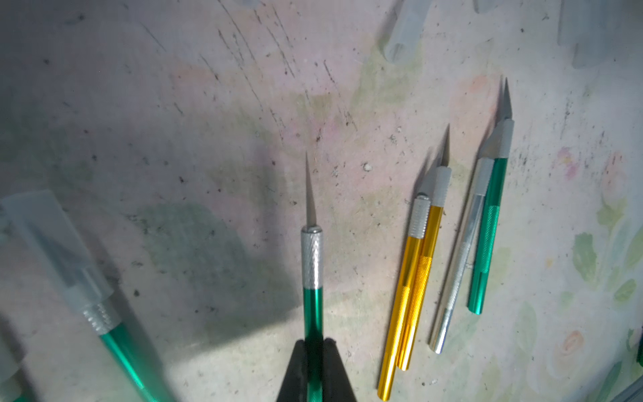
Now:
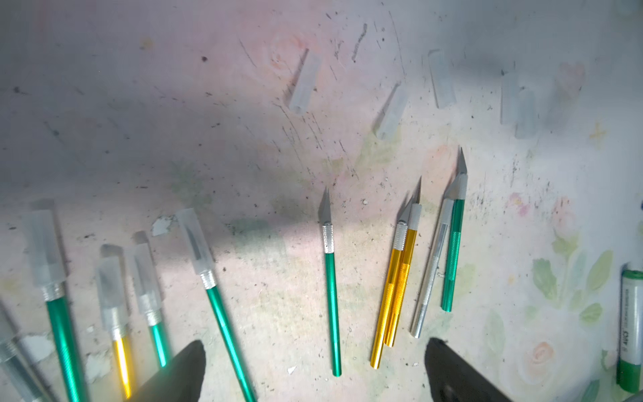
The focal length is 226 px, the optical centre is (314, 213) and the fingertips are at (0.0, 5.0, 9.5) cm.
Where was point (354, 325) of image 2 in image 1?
[354, 347]
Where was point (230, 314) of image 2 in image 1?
[158, 362]
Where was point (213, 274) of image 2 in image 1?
[110, 306]
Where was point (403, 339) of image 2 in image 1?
[419, 354]
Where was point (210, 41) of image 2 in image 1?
out of view
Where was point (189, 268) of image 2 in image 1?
[64, 301]
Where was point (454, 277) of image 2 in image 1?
[488, 269]
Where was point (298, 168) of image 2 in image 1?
[254, 111]
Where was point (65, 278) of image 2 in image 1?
out of view
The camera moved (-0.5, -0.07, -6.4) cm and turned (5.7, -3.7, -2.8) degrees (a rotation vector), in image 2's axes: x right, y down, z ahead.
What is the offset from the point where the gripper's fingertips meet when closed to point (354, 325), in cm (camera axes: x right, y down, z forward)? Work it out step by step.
Same point in image 1: (354, 347)
Lens distortion: small
Without the rotation = (354, 347) rotated by (-5.7, 3.7, 2.8) degrees = (365, 384)
Shift in y = 384 - 325 = 59 px
Pixels from centre = 384 - 213 = 171 px
Depth = (focal length * move down - pixels from centre * move ahead) / shift = (226 * (-0.07) - 171 * (-6.4)) / 59 = (-15.82 - (-1094.4)) / 59 = 1078.58 / 59 = 18.3 cm
Right of the camera ≈ 3.2 cm
Down from the camera ≈ 8.5 cm
Offset = (right, down, depth) - fingertips = (3.2, 8.5, 18.3) - (0.0, 5.0, 9.5) = (3.2, 3.5, 8.8) cm
Between the fingers? no
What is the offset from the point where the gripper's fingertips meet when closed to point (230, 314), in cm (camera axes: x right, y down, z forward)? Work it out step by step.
Same point in image 1: (158, 362)
Lens distortion: small
Without the rotation = (158, 362) rotated by (-5.7, 3.7, 2.8) degrees = (161, 381)
Shift in x = 161 - 230 = -69 px
Pixels from centre = 161 - 314 = -153 px
Depth = (focal length * move right - pixels from centre * move ahead) / shift = (226 * (-0.5) - (-153) * (-6.4)) / (-69) = (-113 - 979.2) / (-69) = -1092.2 / (-69) = 15.8 cm
Right of the camera ≈ -5.9 cm
Down from the camera ≈ 6.6 cm
Offset = (right, down, depth) - fingertips = (-5.9, 6.6, 15.8) - (0.0, 5.0, 9.5) = (-5.9, 1.6, 6.3) cm
Between the fingers? no
